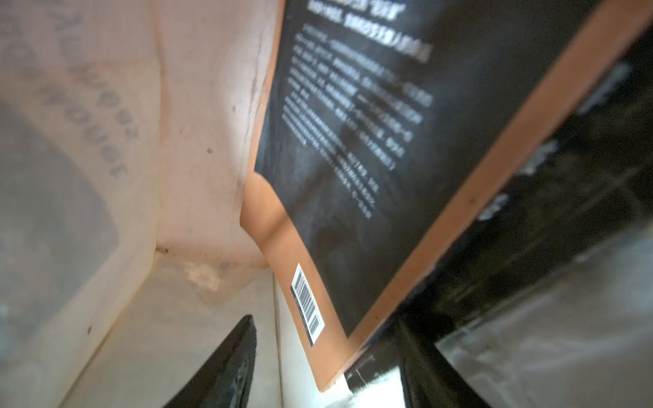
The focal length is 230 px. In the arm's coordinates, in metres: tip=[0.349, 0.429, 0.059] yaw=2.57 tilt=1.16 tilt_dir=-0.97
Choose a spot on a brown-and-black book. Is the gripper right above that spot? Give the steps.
Brown-and-black book: at (357, 148)
Where the gripper would land: (356, 320)
Gap right in the image ≈ 0.001 m
Gap up in the image ≈ 0.069 m
Image right, in the arm's axes = (cos(yaw), sin(yaw)) = (cos(2.57), sin(2.57)) = (-0.841, 0.541)
Image up, in the arm's axes = (-sin(yaw), cos(yaw)) = (-0.541, -0.841)
Move = gap right × image right + gap up × image up = 0.001 × (-0.841, 0.541) + 0.069 × (-0.541, -0.841) = (-0.038, -0.057) m
Target = tip + move = (0.349, 0.429) + (-0.038, -0.057) = (0.311, 0.372) m
Length of the move = √((-0.038)² + (-0.057)²) = 0.069 m
Lined up (within 0.02 m)? 0.069 ≥ 0.02, so no
